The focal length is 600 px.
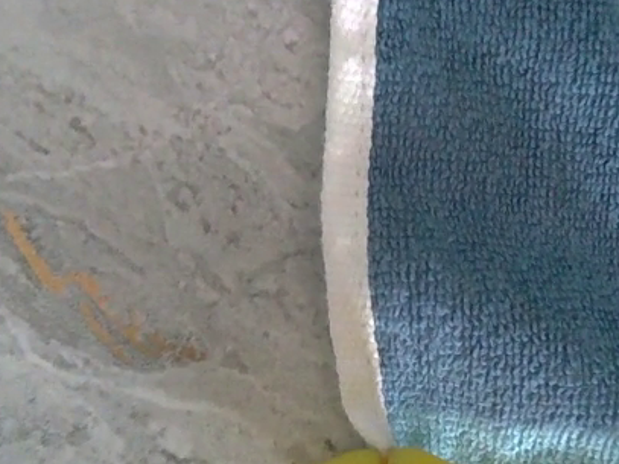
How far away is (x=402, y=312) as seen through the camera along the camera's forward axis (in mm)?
87

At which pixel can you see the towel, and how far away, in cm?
(595, 200), 9.0 cm

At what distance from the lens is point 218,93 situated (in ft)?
0.29

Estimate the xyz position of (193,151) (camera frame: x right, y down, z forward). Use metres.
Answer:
(-0.016, -0.011, 0.089)

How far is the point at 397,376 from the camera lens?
0.09 meters

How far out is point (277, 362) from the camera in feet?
0.30

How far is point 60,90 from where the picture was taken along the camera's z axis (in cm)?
8.7

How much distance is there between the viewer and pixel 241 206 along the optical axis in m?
0.09

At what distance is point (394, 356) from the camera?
0.09 meters

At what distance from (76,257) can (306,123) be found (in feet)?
0.12

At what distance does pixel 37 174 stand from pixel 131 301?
0.02 m

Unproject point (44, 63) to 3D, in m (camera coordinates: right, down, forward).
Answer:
(-0.036, -0.023, 0.086)

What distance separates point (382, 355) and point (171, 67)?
51 mm

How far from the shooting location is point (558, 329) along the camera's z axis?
0.287 ft

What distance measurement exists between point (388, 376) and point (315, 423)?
0.56 inches
